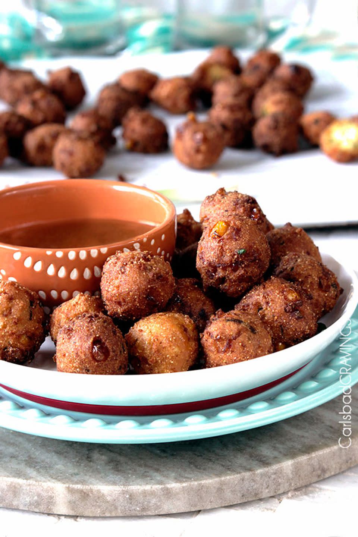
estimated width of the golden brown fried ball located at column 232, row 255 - 4cm
